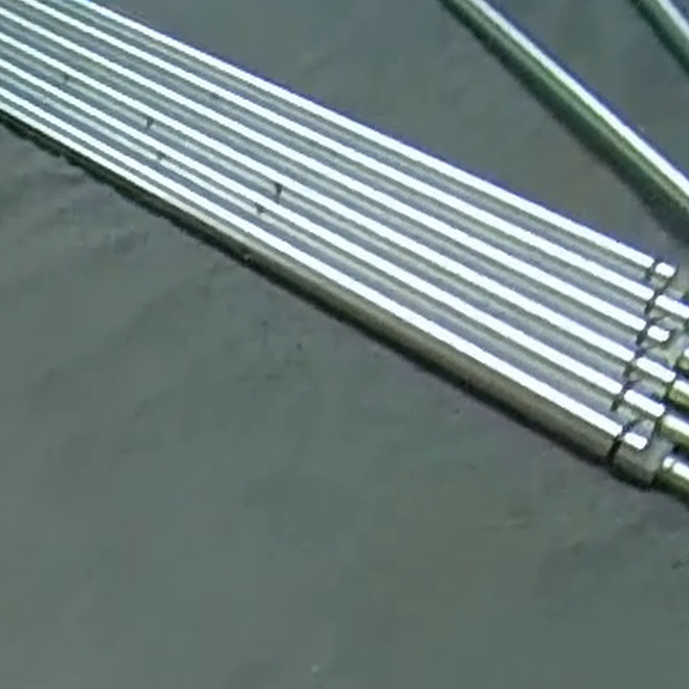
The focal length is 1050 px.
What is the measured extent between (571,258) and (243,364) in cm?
6.7

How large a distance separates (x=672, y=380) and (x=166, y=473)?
3.53 inches

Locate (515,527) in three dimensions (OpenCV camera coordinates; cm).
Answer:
(2.8, 3.0, 17.6)

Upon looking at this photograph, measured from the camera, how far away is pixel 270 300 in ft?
0.69

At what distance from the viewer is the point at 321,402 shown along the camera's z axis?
0.632ft

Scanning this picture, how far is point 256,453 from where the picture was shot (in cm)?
18.6

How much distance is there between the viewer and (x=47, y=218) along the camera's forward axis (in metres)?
0.23

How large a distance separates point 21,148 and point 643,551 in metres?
0.16

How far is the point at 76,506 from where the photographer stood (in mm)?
178

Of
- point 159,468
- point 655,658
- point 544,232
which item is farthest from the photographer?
point 544,232

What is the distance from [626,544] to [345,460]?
0.156 feet

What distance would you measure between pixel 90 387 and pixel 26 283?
0.03 meters

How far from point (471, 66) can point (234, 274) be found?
90 millimetres

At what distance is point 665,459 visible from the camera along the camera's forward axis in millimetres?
178

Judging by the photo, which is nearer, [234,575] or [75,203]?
[234,575]

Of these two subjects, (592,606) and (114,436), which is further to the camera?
(114,436)

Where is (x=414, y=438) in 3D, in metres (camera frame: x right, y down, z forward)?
(0.012, 0.016, 0.188)

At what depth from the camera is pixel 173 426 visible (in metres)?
0.19

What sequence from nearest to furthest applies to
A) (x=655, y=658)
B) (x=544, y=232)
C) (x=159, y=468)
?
(x=655, y=658)
(x=159, y=468)
(x=544, y=232)

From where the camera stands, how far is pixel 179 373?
197 millimetres

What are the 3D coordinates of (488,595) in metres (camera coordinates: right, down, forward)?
(0.022, 0.039, 0.169)

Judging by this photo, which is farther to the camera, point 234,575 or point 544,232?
point 544,232

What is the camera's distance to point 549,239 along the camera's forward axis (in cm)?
20.9
